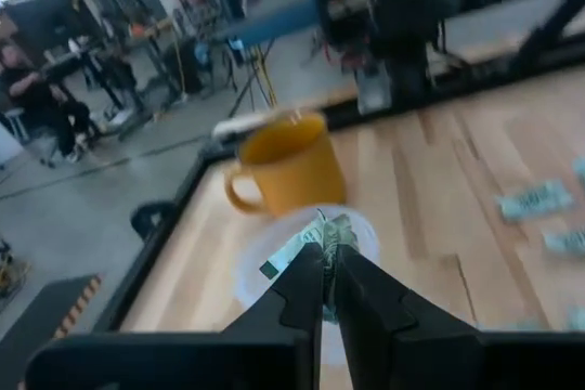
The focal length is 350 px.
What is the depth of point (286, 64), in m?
3.579
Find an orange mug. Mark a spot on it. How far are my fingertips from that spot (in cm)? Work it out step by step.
Where the fingertips would meet: pixel (329, 259), depth ~ 11.0 cm
Orange mug: pixel (289, 163), depth ~ 35.1 cm
Ahead = object depth - fingertip depth = 35.1 - 11.0 = 24.1 cm
Right of the fingertips ~ -1.7 cm
Down from the fingertips ~ -5.4 cm
Distance = sqrt(ahead**2 + right**2 + down**2) = sqrt(24.1**2 + (-1.7)**2 + (-5.4)**2) = 24.8 cm
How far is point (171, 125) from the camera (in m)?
3.858
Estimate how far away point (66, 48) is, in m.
3.656
